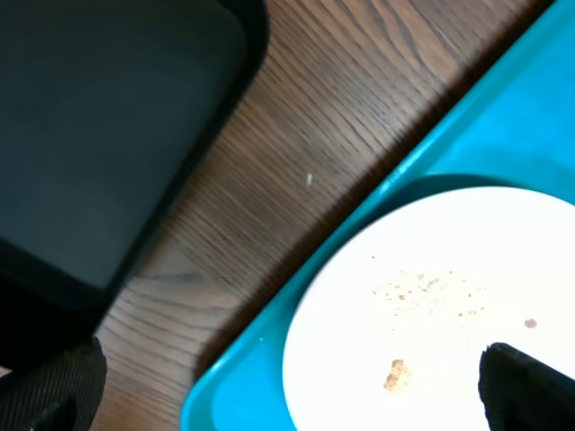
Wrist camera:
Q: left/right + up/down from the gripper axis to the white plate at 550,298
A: right: 13.7 cm, then down: 5.8 cm
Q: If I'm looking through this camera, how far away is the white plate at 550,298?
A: approx. 20.8 cm
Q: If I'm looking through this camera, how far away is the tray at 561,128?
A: approx. 18.8 cm
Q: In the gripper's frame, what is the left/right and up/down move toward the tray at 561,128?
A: right: 13.0 cm, then up: 2.8 cm
